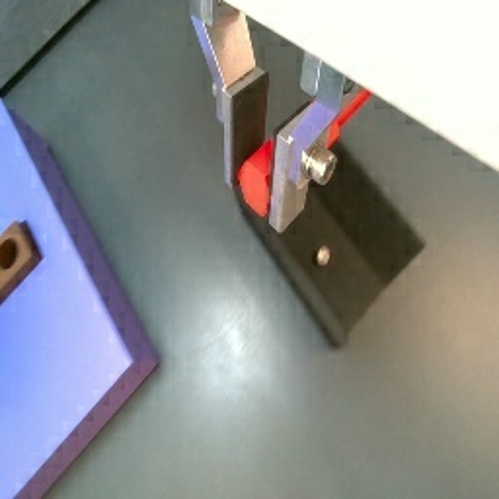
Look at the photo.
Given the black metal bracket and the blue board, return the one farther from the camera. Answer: The black metal bracket
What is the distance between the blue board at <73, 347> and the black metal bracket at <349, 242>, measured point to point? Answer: 22.6 centimeters
